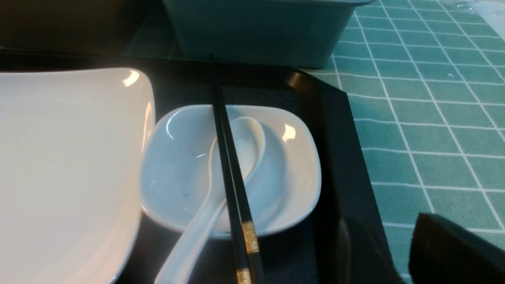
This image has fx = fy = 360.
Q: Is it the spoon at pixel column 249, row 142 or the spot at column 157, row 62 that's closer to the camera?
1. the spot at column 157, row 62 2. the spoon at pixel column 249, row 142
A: 2.
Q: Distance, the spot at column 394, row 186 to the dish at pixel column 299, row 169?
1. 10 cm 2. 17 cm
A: 1.
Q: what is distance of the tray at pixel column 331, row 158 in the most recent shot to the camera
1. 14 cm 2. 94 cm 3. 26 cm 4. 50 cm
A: 3.
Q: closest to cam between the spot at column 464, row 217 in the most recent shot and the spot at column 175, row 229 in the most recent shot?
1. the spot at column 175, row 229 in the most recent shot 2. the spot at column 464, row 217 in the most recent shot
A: 1.
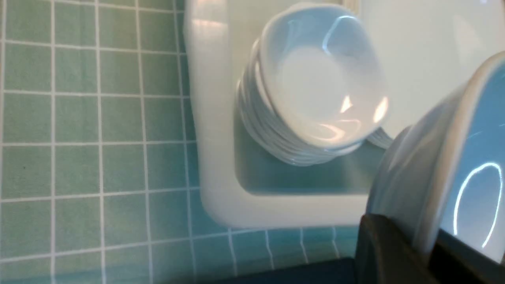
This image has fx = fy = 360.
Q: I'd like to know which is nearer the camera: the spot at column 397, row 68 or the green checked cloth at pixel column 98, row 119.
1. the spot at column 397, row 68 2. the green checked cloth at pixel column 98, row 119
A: 2.
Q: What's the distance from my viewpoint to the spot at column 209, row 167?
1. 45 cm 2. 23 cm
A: 2.
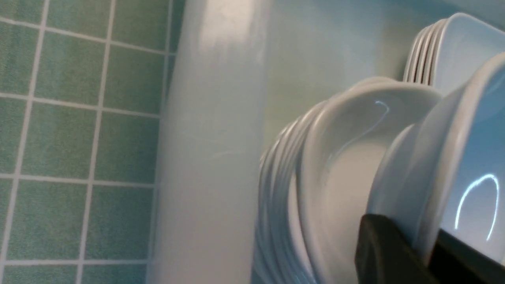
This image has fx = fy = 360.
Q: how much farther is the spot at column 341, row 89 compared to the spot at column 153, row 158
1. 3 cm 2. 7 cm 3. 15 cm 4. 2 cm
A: 2.
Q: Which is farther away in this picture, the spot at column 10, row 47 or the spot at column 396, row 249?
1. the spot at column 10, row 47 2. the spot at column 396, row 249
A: 1.
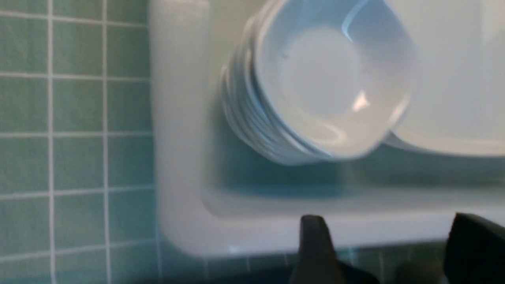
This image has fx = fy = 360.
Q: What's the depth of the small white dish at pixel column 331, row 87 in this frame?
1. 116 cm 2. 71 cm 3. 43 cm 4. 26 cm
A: 4.
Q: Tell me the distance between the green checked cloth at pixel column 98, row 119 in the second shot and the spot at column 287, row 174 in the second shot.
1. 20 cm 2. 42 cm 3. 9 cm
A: 1.
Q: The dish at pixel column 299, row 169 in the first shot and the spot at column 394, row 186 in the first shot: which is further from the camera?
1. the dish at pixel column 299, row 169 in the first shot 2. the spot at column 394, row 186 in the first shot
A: 2.
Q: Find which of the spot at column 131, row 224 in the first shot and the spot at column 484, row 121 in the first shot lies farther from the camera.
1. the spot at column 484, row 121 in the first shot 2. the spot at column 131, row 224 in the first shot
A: 1.
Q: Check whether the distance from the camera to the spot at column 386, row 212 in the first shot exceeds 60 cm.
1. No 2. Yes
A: 1.
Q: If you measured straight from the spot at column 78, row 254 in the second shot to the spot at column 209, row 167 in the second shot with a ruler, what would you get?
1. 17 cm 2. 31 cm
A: 1.
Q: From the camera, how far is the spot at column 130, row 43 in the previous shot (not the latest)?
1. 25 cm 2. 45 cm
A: 1.
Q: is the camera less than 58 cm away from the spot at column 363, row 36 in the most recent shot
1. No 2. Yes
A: 2.
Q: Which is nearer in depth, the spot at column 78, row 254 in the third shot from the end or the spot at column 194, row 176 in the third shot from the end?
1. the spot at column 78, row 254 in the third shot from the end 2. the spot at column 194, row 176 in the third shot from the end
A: 1.
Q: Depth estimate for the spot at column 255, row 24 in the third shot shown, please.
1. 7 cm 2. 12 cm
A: 2.
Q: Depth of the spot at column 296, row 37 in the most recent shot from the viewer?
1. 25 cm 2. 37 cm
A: 1.
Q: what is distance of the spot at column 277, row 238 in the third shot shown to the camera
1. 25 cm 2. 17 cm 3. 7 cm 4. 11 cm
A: 2.
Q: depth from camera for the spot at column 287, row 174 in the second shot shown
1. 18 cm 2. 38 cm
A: 2.
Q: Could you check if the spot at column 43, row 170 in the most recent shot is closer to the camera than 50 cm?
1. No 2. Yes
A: 2.
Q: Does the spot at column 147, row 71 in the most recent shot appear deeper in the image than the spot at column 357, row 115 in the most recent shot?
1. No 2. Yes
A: 2.
